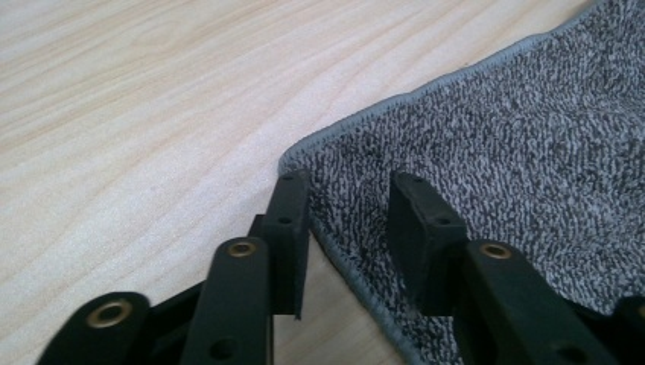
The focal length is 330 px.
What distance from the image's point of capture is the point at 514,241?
0.307 ft

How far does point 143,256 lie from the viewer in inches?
4.23

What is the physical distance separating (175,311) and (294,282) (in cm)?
2.4

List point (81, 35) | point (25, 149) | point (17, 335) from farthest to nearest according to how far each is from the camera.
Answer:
point (81, 35), point (25, 149), point (17, 335)

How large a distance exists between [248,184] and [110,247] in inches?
1.95

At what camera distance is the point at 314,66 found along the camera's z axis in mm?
139

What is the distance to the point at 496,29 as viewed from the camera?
0.151 meters

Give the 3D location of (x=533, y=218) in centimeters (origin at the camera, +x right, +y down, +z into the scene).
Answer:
(6.2, 1.1, 9.6)

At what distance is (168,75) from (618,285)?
168mm

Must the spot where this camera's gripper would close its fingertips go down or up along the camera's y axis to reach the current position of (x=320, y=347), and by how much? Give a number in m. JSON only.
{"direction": "down", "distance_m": 0.044}

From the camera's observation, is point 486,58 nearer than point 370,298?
No

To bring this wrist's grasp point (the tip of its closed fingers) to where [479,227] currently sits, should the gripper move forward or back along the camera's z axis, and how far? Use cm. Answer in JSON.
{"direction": "back", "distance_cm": 1.8}

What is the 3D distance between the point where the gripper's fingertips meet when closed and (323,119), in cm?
3.7

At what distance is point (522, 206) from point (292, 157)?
0.071 meters

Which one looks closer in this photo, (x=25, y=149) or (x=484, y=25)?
(x=25, y=149)

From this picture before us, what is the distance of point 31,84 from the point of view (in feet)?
0.430

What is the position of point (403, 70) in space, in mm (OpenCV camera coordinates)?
(35, -47, 140)

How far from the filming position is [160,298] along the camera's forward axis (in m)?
0.103

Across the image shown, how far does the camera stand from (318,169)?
100 mm

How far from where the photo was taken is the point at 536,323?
0.165ft

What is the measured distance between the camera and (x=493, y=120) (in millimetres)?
126

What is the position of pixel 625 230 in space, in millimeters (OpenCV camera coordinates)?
(89, 14, 96)

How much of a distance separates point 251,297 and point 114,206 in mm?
84

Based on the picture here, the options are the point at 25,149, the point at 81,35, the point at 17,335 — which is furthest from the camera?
the point at 81,35

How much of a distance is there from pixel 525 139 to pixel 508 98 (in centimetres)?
1.9

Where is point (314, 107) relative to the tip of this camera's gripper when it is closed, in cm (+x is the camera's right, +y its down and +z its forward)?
(-1.3, -3.6, 1.9)
